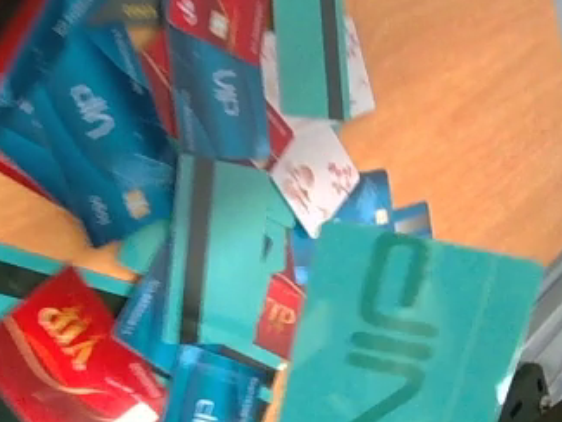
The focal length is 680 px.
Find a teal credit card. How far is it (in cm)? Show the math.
Location: (414, 322)
Endpoints: (292, 365), (498, 412)
Span in pixels = √((498 − 292)² + (412 − 365)²) = 211 px
Actual span ≈ 5.3 cm
Depth = focal length × actual span / span in pixels = 680 × 5.3 / 211 = 17.1 cm
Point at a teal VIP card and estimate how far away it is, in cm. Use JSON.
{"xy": [313, 76], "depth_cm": 36.1}
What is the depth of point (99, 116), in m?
0.283
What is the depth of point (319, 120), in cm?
36.3
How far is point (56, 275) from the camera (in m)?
0.275
